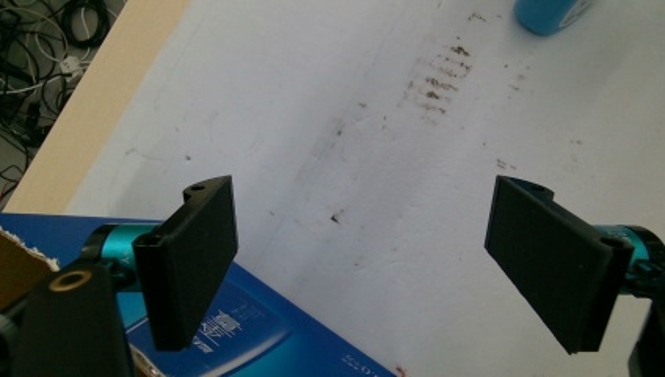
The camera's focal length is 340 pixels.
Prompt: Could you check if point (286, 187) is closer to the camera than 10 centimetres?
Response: No.

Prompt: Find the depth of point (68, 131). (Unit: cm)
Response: Around 36.8 centimetres.

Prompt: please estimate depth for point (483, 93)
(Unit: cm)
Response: Estimated at 28.3 centimetres.

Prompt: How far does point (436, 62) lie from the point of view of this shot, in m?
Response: It's about 0.293 metres away.

